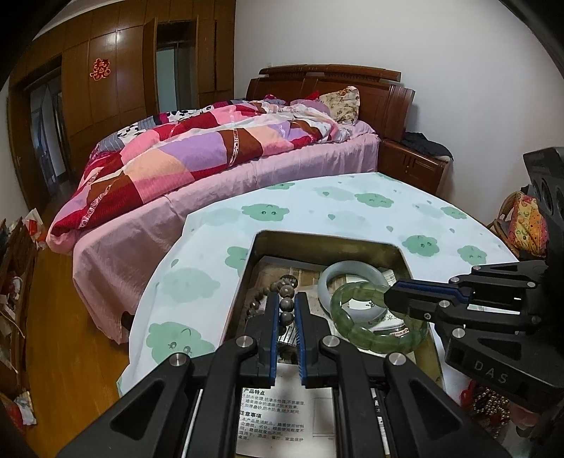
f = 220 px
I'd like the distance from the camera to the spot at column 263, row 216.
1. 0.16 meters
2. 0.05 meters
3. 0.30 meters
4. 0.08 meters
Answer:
3
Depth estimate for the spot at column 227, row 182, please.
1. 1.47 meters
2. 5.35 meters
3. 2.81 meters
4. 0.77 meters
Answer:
4
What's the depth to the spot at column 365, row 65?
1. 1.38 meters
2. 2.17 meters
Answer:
1
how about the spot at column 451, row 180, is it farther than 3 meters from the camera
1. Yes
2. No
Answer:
2
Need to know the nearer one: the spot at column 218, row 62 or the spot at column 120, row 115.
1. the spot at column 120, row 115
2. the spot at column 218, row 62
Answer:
1
